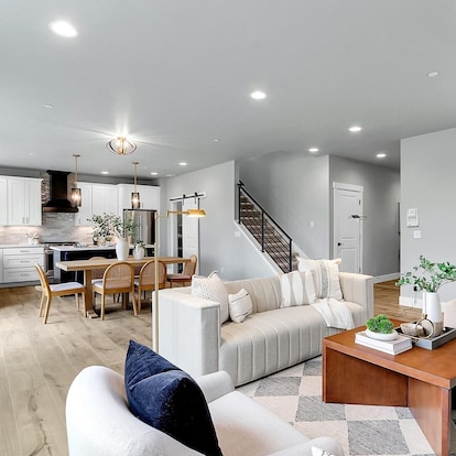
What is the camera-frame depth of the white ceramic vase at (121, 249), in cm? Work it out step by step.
Edges: (122, 237), (122, 261)
Real size across the view: about 38.4 cm
Apparent size = 261 - 237 = 24 px
Focal length: about 350 px
Distance from the camera = focal length * real size / apparent size = 350 * 38.4 / 24 = 560.0 cm
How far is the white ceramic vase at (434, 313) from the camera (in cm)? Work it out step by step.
Edges: (431, 291), (433, 336)
Real size across the view: about 31.7 cm
Apparent size = sqrt((433 - 431)^2 + (336 - 291)^2) = 45 px
Distance from the camera = focal length * real size / apparent size = 350 * 31.7 / 45 = 246.6 cm
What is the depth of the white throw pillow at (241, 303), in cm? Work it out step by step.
Edges: (241, 288), (241, 322)
Real size across the view: about 30.2 cm
Apparent size = 322 - 288 = 34 px
Distance from the camera = focal length * real size / apparent size = 350 * 30.2 / 34 = 310.9 cm
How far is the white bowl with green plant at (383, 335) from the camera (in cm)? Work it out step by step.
Edges: (365, 335), (397, 334)
Real size across the view: about 21.0 cm
Apparent size = sqrt((397 - 365)^2 + (335 - 334)^2) = 32 px
Distance from the camera = focal length * real size / apparent size = 350 * 21.0 / 32 = 229.7 cm
